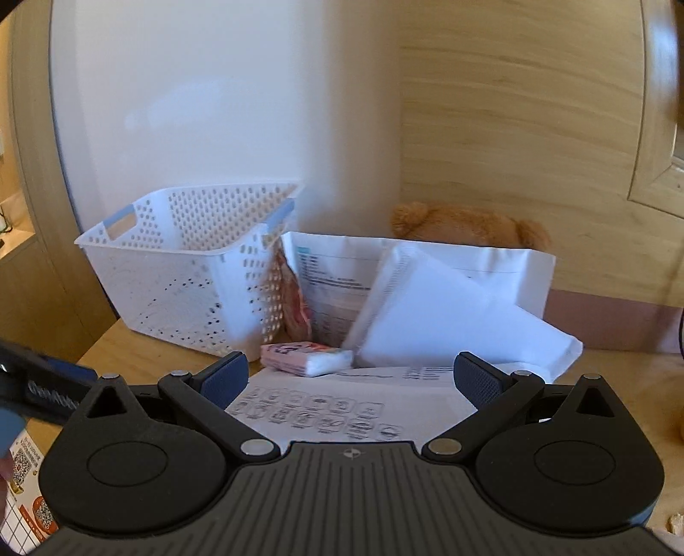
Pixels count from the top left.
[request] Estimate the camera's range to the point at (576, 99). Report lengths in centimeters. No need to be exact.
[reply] About 20 cm
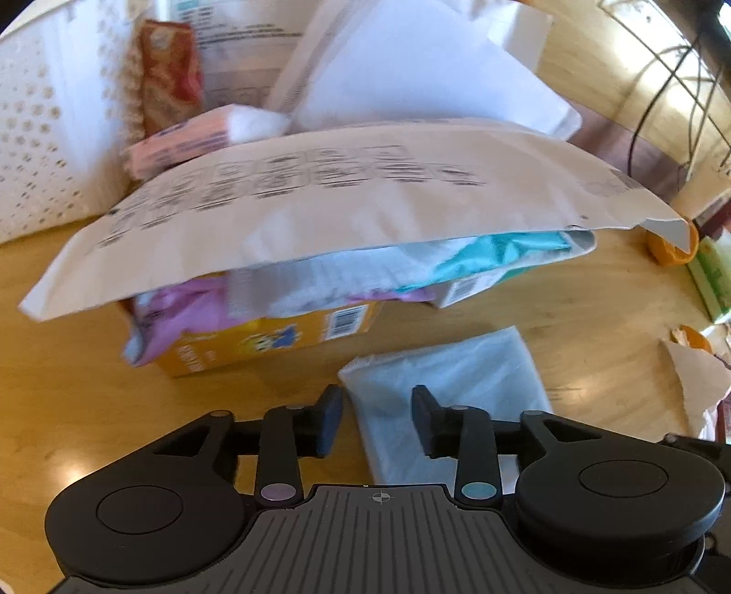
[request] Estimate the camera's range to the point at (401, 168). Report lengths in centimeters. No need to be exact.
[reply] About 10 cm
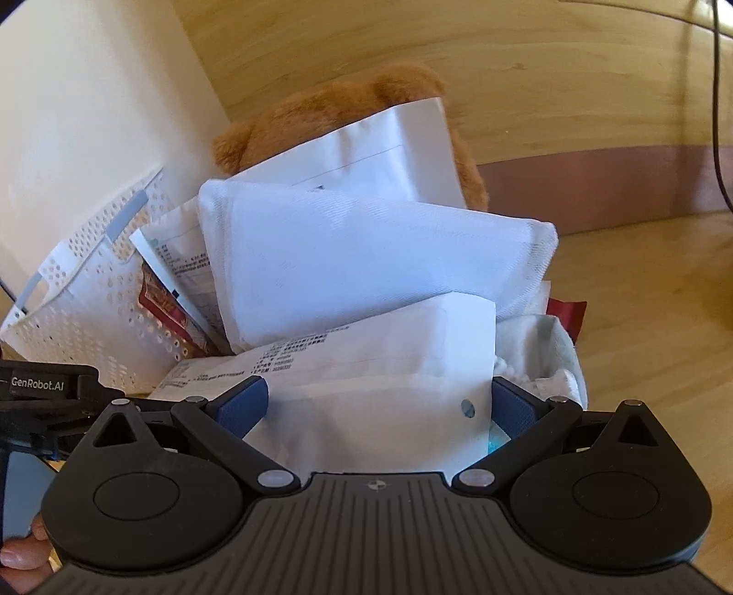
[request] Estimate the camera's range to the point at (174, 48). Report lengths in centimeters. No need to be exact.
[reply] About 21 cm
